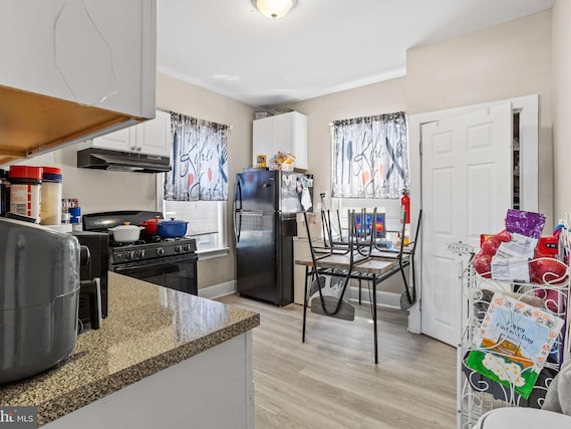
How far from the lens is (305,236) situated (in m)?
3.95

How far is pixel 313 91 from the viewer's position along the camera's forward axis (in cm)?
431

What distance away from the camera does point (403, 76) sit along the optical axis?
3.72m

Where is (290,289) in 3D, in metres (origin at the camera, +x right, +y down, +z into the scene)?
(0.06, 0.89, 4.01)

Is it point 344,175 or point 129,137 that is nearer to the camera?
point 129,137

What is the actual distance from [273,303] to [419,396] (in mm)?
2110

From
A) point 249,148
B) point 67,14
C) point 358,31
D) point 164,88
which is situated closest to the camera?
point 67,14

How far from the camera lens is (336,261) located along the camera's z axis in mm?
2656

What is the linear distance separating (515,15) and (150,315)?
3.30 metres

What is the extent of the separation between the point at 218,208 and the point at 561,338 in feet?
12.7

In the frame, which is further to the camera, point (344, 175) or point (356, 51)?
point (344, 175)

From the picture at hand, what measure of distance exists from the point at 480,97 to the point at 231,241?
3213 mm

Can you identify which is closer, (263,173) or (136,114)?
(136,114)

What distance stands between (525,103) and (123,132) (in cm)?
338

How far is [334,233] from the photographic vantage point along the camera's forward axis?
4.35 meters

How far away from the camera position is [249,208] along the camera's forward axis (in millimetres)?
4149

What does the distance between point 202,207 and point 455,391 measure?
10.6 ft

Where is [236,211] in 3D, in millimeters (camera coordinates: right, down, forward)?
(-622, -38, 4280)

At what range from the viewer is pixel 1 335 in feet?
1.84

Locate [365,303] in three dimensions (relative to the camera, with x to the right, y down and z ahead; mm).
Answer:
(947, 1053, 3967)

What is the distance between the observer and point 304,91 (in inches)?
170

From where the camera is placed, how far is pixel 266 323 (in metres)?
3.36

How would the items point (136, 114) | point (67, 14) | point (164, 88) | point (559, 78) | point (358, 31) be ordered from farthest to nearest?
point (164, 88) → point (358, 31) → point (559, 78) → point (136, 114) → point (67, 14)
